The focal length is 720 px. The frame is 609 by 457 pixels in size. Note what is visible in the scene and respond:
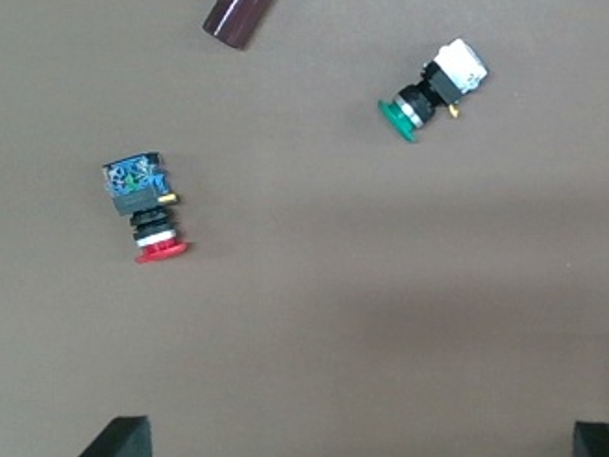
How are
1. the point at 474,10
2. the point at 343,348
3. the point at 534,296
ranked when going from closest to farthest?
the point at 474,10 < the point at 534,296 < the point at 343,348

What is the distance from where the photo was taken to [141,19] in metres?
0.546

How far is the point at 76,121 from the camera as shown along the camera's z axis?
57.1cm

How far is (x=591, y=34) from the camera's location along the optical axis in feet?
1.597

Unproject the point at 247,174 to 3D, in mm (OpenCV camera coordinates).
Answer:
(-42, -41, 555)

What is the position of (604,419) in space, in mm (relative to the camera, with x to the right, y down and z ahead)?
(233, 150, 541)

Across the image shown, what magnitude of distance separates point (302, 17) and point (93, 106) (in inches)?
6.84

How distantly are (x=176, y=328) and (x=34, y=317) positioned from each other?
0.115 metres

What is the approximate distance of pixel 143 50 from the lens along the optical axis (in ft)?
1.807

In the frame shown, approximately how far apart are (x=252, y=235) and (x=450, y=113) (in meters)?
0.177

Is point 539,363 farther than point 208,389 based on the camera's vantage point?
No

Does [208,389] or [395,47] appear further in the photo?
[208,389]

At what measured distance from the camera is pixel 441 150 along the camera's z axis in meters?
0.524

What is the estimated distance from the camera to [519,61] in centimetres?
50.0

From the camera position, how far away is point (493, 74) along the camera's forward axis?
0.506 m

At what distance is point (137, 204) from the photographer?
547mm

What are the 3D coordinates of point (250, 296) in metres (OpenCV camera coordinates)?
(-0.040, 0.052, 0.573)

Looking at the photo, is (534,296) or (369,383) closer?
(534,296)

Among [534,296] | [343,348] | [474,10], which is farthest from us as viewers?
[343,348]

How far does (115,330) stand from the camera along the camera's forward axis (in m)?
0.599

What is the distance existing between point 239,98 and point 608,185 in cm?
28.3

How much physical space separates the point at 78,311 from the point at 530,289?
354mm

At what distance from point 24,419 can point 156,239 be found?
0.662 feet
